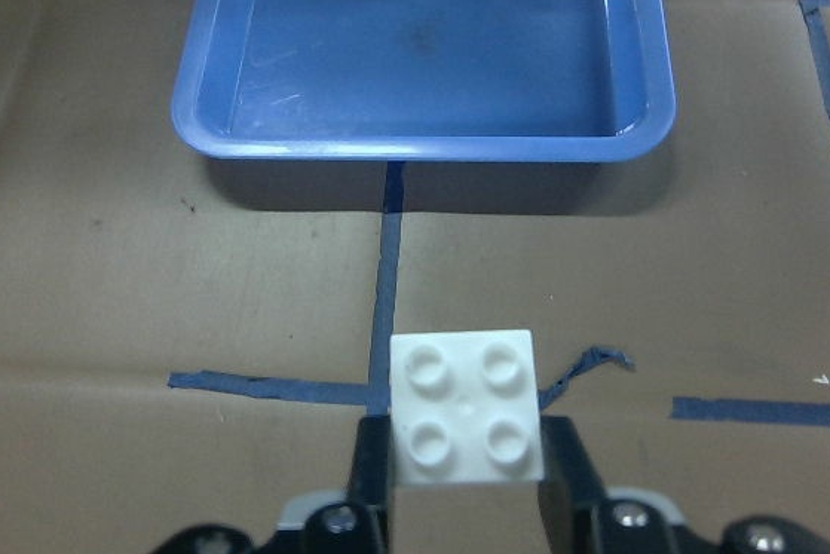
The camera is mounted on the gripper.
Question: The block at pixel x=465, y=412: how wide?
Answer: The estimated width of the block at pixel x=465, y=412 is 3.1 centimeters.

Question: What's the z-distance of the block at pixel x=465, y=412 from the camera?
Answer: From the lens, the block at pixel x=465, y=412 is about 14.7 centimeters away.

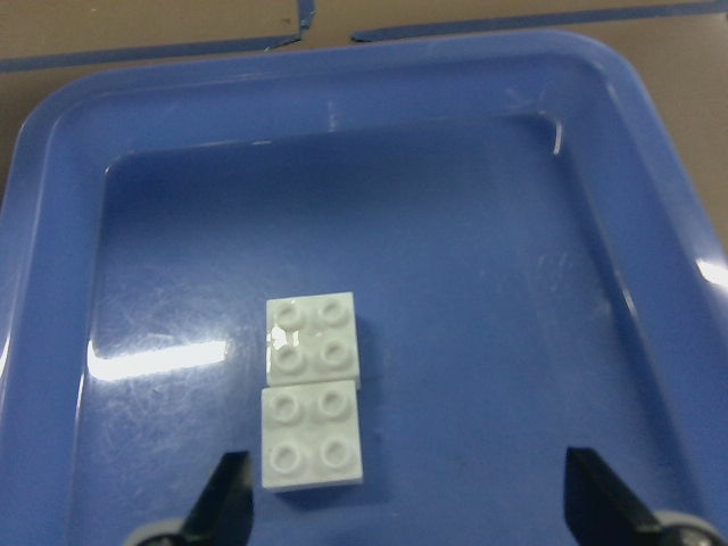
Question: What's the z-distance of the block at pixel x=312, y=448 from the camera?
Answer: From the lens, the block at pixel x=312, y=448 is about 17.0 centimeters away.

